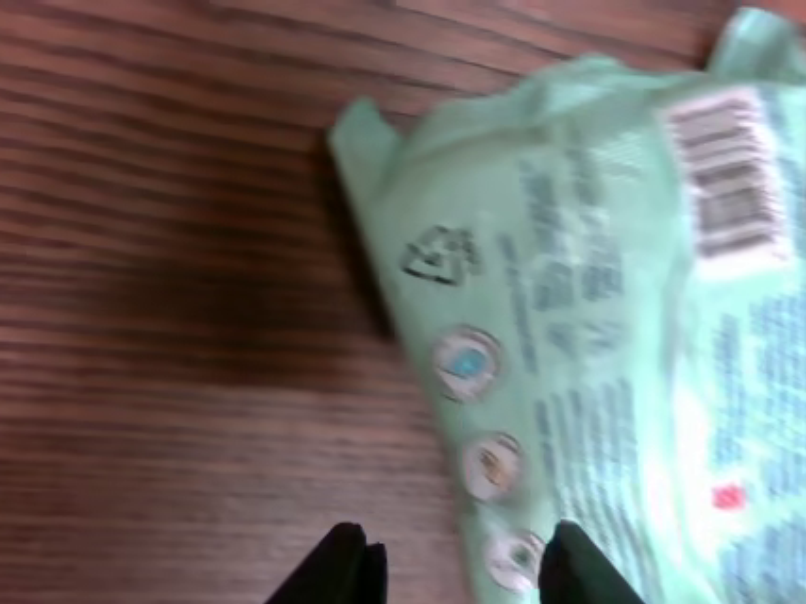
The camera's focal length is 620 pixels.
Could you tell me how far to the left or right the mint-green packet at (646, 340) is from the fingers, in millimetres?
right by 35 mm
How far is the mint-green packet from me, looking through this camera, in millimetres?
about 101 mm
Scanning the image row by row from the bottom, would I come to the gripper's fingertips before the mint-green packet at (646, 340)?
yes
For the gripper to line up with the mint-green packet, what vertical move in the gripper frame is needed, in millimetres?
up by 28 mm
